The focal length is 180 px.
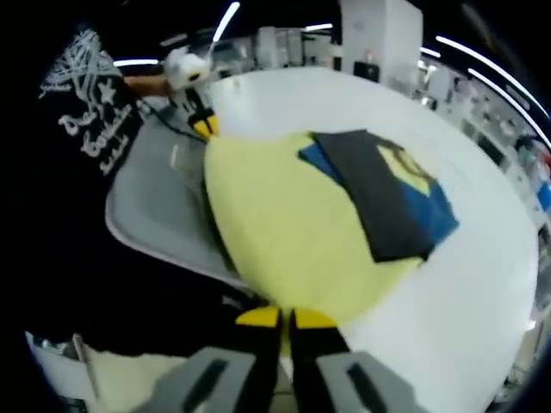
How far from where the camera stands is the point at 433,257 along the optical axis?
187mm

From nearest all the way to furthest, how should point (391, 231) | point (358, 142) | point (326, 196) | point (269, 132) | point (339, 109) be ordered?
point (391, 231) → point (326, 196) → point (358, 142) → point (269, 132) → point (339, 109)

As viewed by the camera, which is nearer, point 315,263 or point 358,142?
point 315,263

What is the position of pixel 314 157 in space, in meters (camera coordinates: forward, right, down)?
(0.318, 0.060, -0.119)

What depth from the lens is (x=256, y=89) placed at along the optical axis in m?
0.713

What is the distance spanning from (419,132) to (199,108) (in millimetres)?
637

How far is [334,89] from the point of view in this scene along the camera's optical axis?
2.225 ft

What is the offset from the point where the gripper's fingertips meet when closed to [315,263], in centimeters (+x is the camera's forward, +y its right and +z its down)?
(4.4, 2.1, -1.5)

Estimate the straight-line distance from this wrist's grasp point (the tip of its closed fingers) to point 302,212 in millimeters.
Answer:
113

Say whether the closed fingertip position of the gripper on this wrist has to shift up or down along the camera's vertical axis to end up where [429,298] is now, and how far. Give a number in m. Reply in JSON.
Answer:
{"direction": "down", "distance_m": 0.042}

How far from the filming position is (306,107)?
499mm

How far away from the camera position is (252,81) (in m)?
0.885

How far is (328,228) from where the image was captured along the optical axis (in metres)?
0.209

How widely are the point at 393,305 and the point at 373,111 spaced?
2.033ft

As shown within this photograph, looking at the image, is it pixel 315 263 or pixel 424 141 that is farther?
pixel 424 141

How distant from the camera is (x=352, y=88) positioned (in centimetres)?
71.6

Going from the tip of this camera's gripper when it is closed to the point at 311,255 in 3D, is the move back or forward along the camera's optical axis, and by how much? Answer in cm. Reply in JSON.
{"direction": "forward", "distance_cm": 4.8}

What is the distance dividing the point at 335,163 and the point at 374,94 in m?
0.779

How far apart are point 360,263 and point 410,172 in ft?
0.790

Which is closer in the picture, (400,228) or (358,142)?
(400,228)

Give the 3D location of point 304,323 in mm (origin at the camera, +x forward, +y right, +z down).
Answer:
(89, 12, 56)

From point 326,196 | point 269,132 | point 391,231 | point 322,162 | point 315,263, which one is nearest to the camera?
point 315,263

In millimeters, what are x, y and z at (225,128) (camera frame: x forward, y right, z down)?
(433, -154, -257)

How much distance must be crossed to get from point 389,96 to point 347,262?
1.015 metres

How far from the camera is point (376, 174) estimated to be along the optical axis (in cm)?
28.5

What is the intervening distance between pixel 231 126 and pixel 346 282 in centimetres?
47.4

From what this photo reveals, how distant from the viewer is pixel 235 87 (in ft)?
2.663
